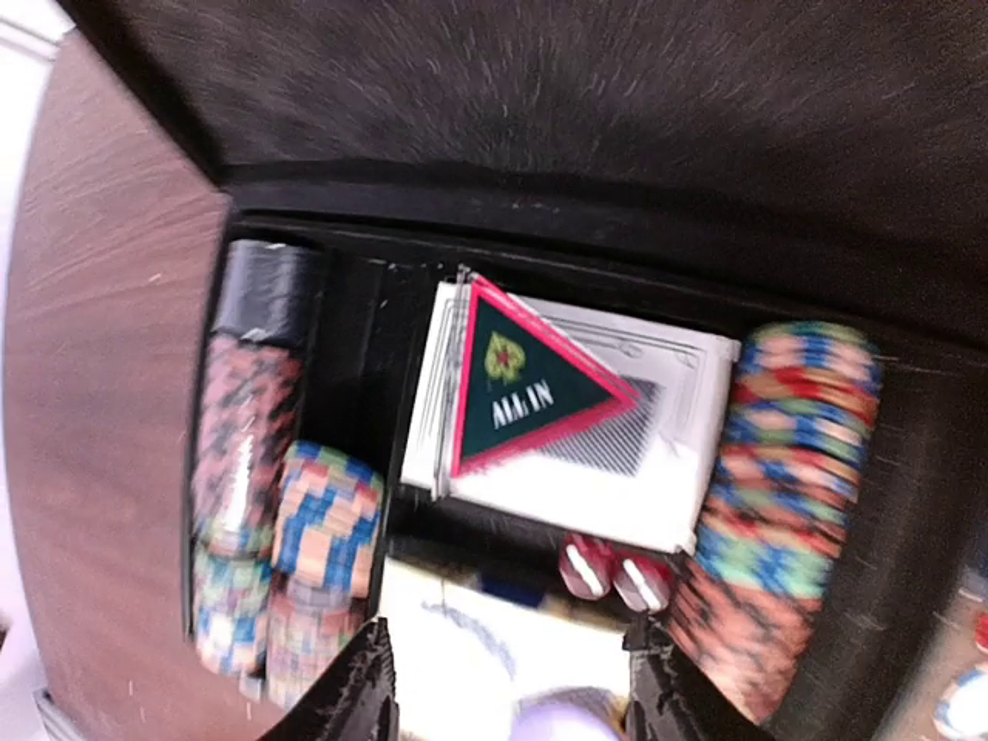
Input: How deep is the card deck seen at (680, 417) relative to the fingertips, in the gripper's pointing direction? Reply in plain English.
Output: About 6.1 centimetres along the axis.
Input: Looking at the wrist camera feed, what's the up/down separation between the card deck seen at (680, 417) and the gripper's pointing line? Reply in plain English.
Output: Nudge it 1.8 centimetres up.
Input: Is the tool tip left of the card deck seen at (680, 417)?
Output: yes
